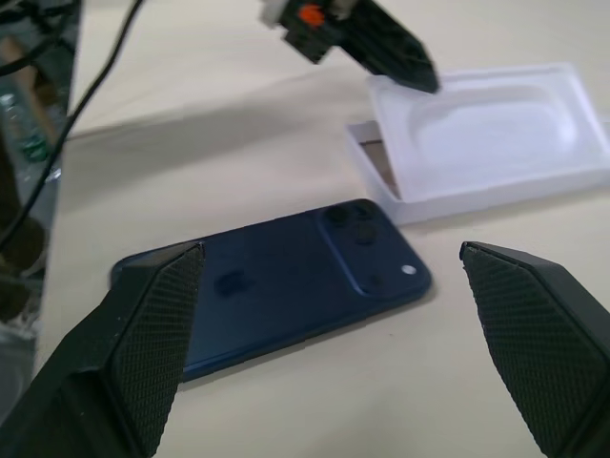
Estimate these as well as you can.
Give me the range from the camera to the surface at (430,125). In inches, please. Answer in JSON.
Answer:
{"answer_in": 9.9}
Say the depth of the surface at (517,260). In inches, please. Answer in JSON.
Answer:
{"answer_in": 3.2}
the depth at the surface at (516,194)? In inches, please. Answer in JSON.
Answer:
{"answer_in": 9.0}
depth from camera for the surface at (362,222)
In inches, please. Answer in JSON.
Answer:
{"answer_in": 8.5}
Between the surface at (507,297) and the surface at (202,259), what's closest to the camera? Answer in JSON.
Answer:
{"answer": "surface at (507,297)"}
distance camera the surface at (598,365)
In inches, please. Answer in JSON.
Answer:
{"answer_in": 2.2}
